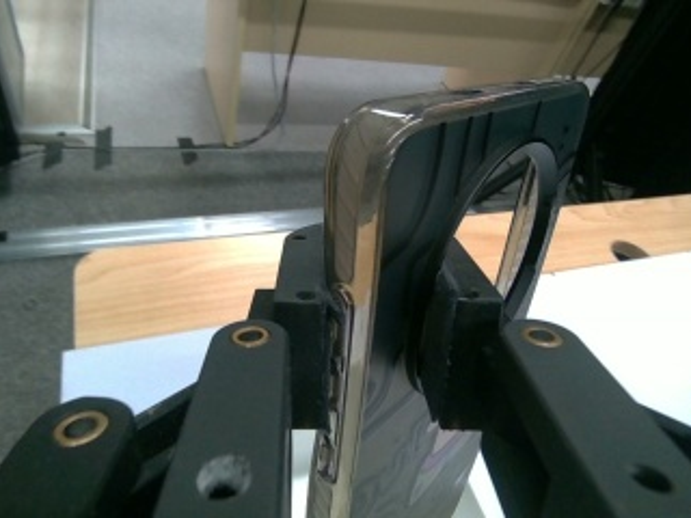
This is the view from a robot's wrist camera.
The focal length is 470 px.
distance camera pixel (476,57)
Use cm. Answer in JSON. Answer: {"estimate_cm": 162.9}
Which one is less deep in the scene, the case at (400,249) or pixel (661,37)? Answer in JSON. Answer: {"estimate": "case at (400,249)"}
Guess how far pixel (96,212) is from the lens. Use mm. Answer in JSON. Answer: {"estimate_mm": 1259}
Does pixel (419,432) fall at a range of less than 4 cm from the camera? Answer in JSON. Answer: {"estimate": false}
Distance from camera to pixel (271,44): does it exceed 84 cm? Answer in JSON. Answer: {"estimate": true}
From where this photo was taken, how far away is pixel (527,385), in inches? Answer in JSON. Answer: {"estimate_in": 2.6}
